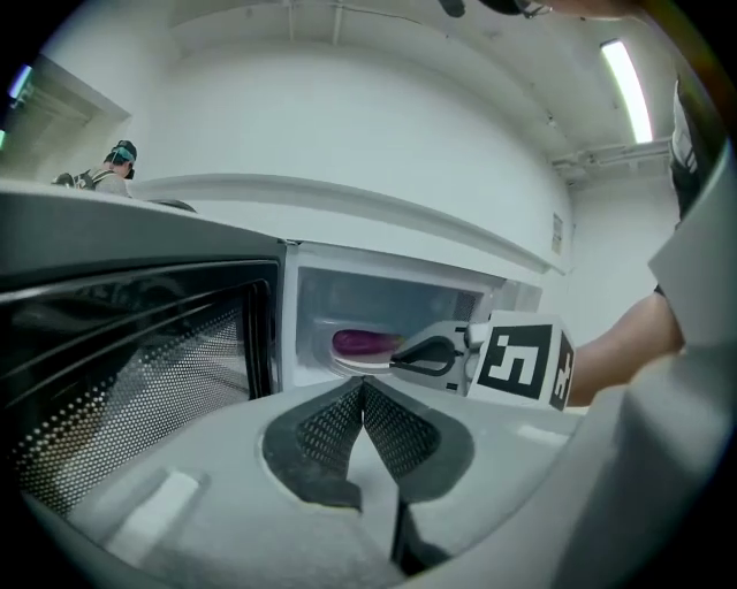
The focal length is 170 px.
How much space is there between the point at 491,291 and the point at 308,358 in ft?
1.12

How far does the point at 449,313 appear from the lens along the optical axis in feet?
1.09

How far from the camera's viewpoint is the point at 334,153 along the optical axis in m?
1.02

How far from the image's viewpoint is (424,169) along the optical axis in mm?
1164

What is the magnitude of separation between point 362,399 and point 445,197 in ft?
5.11

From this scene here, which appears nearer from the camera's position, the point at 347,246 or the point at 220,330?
the point at 220,330

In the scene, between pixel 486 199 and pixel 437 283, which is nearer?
pixel 437 283

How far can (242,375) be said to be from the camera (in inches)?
5.52

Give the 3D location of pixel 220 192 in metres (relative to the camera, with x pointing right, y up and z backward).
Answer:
(-1.128, 0.770, -1.013)

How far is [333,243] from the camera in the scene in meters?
0.20

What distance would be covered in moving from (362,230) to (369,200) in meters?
0.24

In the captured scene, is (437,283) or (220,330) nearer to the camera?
(220,330)

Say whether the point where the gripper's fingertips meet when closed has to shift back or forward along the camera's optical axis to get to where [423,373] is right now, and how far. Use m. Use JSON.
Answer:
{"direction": "forward", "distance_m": 0.080}

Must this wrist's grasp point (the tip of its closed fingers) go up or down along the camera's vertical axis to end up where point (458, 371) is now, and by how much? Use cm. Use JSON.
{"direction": "down", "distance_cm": 3.1}

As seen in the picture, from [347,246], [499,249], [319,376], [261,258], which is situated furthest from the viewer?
[499,249]

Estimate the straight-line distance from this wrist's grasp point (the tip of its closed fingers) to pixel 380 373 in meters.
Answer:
0.20

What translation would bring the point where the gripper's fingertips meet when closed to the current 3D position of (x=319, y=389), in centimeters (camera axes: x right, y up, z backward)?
(-3.2, 0.1, 2.6)

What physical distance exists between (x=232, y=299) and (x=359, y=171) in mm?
1288

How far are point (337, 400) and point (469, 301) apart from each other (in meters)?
0.29

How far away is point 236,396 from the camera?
12.8 centimetres

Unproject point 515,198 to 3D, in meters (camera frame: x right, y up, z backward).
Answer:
(1.632, 1.016, -1.416)

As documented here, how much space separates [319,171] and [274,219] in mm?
472

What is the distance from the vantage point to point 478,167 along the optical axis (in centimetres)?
125.2

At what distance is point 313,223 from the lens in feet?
4.00

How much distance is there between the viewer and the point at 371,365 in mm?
300

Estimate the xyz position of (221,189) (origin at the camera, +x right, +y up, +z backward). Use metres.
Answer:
(-1.119, 0.797, -1.008)

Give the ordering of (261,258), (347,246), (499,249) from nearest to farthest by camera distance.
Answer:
(261,258), (347,246), (499,249)
